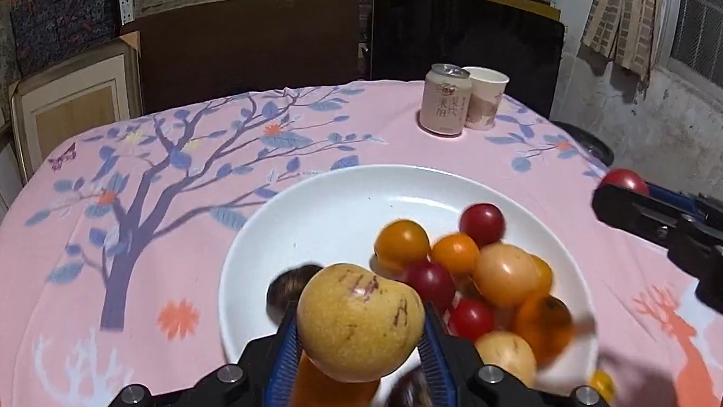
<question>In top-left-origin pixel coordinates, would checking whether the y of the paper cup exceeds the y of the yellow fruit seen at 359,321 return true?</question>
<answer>no</answer>
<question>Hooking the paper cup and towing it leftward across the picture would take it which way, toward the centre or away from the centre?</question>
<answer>toward the centre</answer>
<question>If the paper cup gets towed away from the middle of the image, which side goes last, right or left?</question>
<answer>left</answer>
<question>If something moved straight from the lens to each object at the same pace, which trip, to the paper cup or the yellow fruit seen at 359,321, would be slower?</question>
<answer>the paper cup</answer>
